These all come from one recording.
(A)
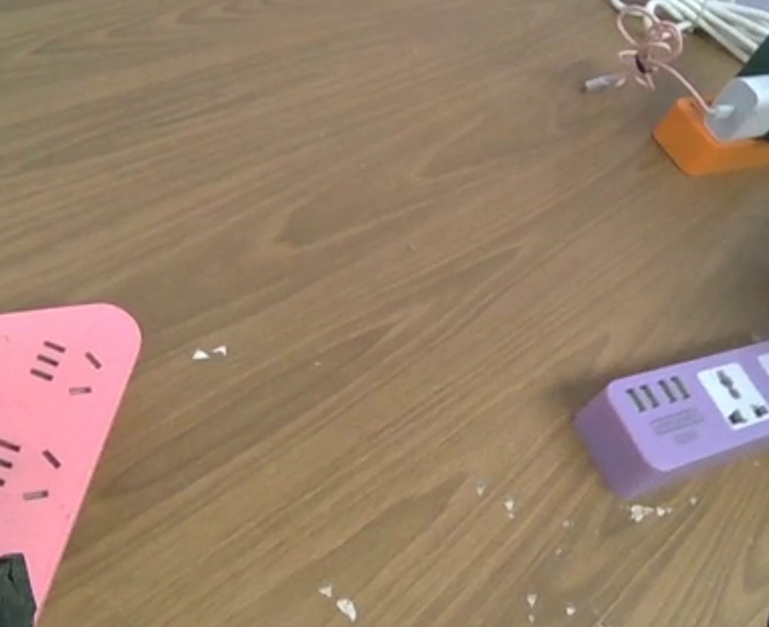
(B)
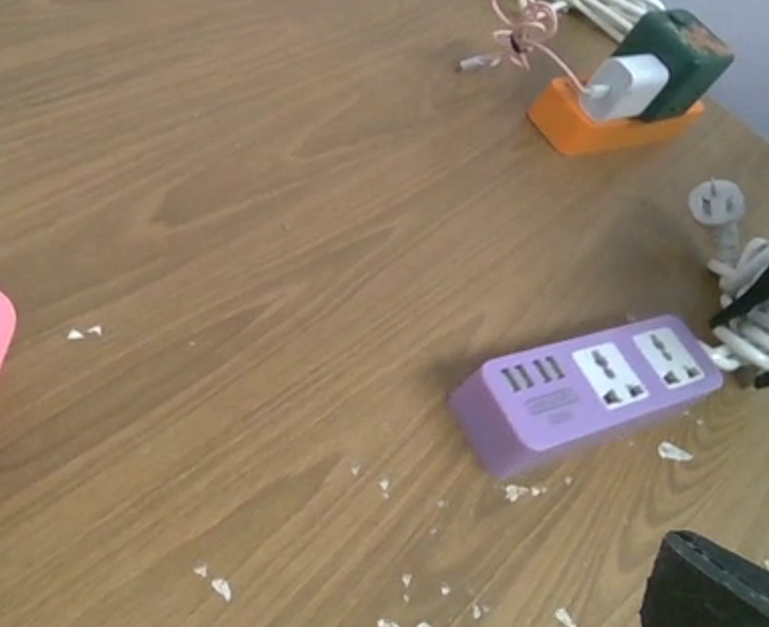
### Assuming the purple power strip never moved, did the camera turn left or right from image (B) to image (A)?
left

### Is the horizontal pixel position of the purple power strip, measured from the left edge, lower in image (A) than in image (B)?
no

